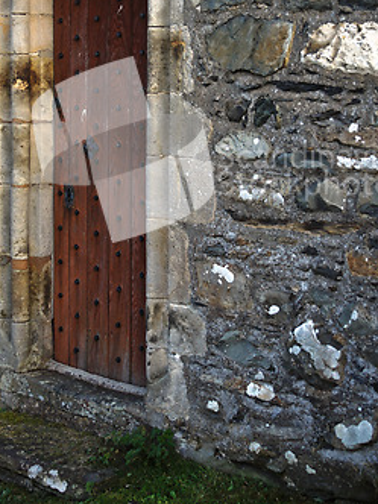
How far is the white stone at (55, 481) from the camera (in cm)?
369.5
